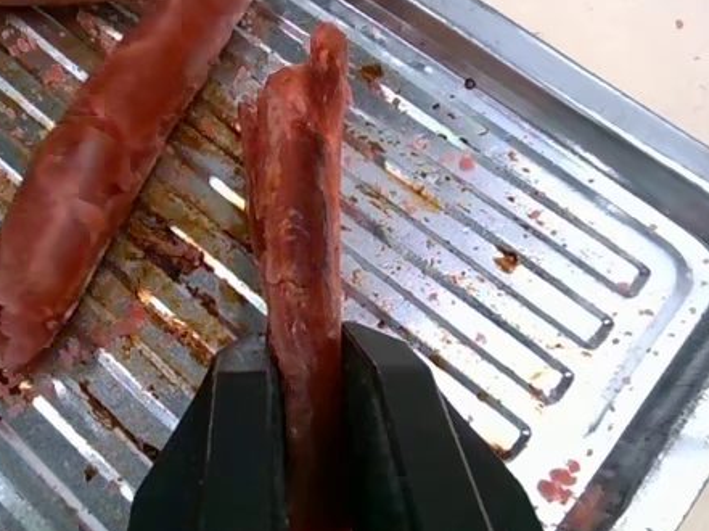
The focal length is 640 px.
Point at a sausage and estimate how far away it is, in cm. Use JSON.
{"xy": [94, 163], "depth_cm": 11.1}
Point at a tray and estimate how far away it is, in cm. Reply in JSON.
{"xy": [582, 267], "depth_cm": 12.8}
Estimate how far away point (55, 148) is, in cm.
11.1
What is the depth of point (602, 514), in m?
0.106
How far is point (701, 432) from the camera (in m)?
0.110
